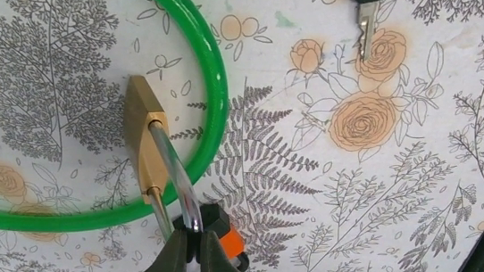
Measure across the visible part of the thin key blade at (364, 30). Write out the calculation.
Physical span: about 2.6 cm
Edge pixels: (360, 55), (369, 3)
Span in pixels = sqrt((369 - 360)^2 + (55 - 3)^2) = 53 px
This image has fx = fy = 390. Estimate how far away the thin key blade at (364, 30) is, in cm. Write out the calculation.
Depth = focal length * physical span / span in pixels = 390 * 2.6 / 53 = 19.1 cm
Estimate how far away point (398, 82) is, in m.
0.215
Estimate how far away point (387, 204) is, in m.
0.269
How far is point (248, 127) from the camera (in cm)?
23.4
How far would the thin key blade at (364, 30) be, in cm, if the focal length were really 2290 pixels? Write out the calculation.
Depth = focal length * physical span / span in pixels = 2290 * 2.6 / 53 = 112.3 cm
